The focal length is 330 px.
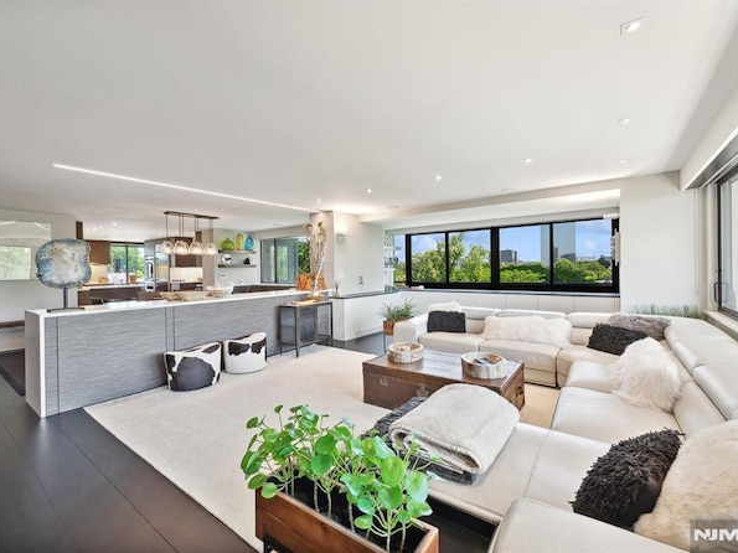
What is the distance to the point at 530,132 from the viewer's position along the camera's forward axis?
2838mm

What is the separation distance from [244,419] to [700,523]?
292 cm

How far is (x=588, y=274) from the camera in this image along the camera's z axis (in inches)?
239

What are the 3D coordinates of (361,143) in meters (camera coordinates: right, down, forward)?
(-0.07, -1.22, 3.04)

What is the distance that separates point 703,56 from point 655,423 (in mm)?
2109

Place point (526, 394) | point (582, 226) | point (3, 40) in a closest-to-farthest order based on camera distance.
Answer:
point (3, 40) < point (526, 394) < point (582, 226)

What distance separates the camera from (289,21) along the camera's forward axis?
153cm

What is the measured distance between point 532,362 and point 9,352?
318 inches

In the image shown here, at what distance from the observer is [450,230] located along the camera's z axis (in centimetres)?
766

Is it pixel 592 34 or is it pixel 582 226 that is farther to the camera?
pixel 582 226

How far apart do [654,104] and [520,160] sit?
130 cm

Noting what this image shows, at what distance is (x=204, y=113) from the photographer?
2.40 metres

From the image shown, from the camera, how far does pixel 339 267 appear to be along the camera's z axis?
6.56 meters

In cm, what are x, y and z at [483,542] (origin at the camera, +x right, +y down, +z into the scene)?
(44, 102, 127)

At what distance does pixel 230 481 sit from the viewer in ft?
6.87

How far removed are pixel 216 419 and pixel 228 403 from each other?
1.17 feet

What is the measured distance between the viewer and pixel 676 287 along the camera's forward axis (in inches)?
161

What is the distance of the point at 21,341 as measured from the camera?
230 inches

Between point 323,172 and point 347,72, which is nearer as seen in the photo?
point 347,72

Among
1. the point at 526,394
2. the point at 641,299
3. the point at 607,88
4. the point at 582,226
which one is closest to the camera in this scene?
the point at 607,88

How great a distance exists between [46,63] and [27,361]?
3.08 meters

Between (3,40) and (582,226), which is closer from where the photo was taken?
(3,40)

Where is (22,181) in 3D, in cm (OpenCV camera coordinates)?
(-416, -114, 403)
